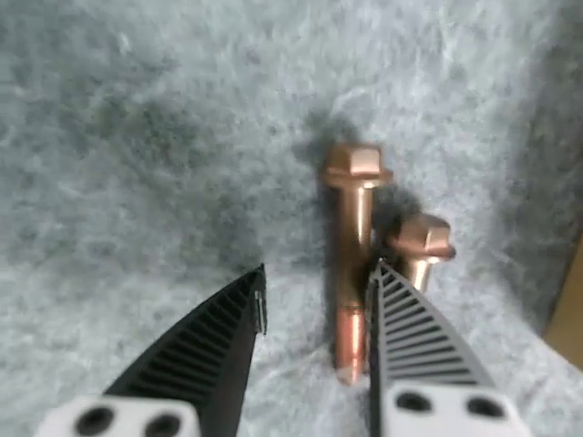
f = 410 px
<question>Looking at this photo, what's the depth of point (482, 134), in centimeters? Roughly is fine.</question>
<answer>Close to 13 centimeters.</answer>
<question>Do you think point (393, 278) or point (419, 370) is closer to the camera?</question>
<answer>That's point (419, 370).</answer>
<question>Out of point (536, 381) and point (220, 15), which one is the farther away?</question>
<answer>Point (536, 381), I'd say.</answer>
